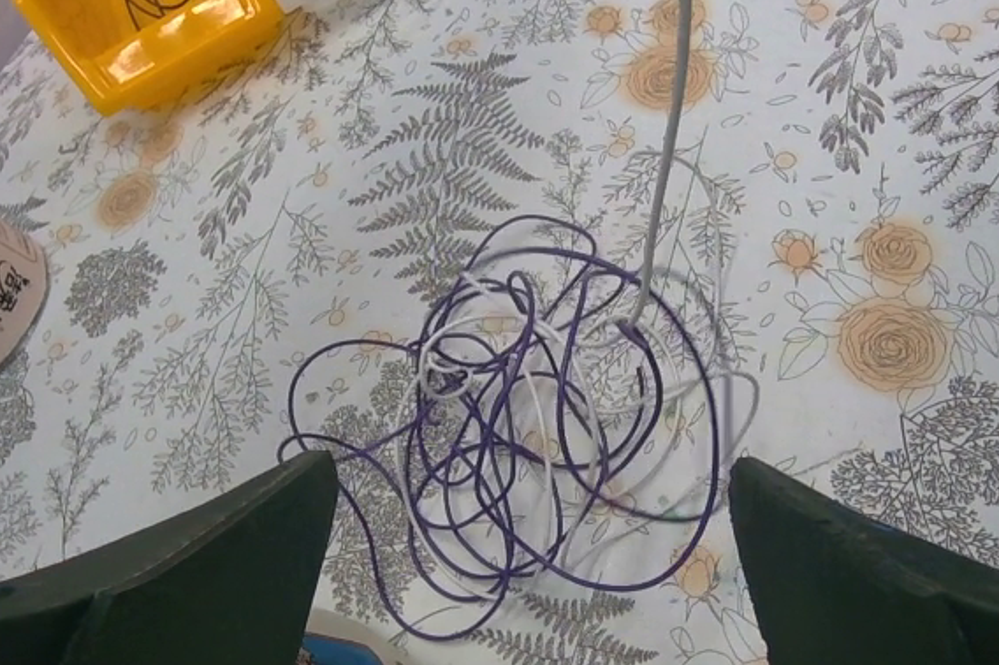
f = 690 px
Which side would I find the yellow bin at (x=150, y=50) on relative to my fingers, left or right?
left
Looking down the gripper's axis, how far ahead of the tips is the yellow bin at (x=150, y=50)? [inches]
roughly 12.1in
